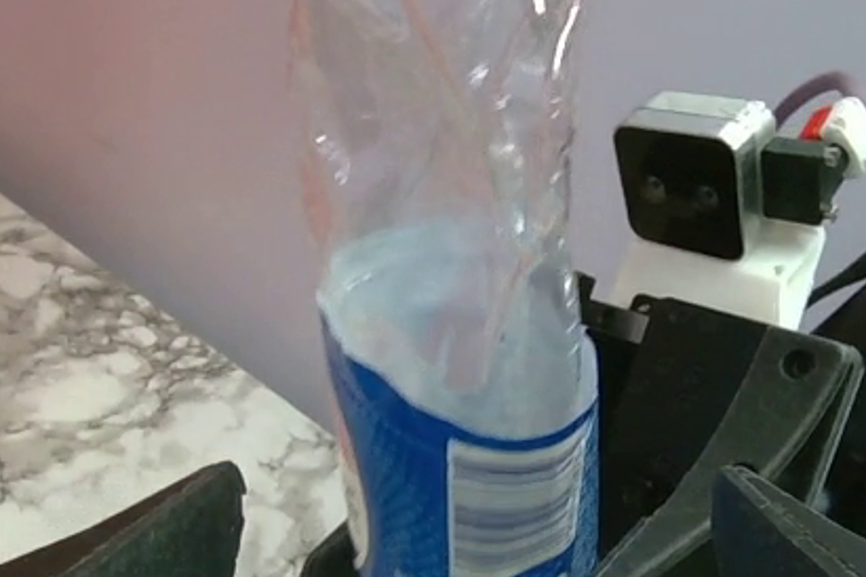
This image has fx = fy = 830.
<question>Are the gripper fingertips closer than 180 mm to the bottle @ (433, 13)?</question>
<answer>Yes</answer>
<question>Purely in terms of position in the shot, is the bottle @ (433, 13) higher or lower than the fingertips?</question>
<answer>Higher</answer>
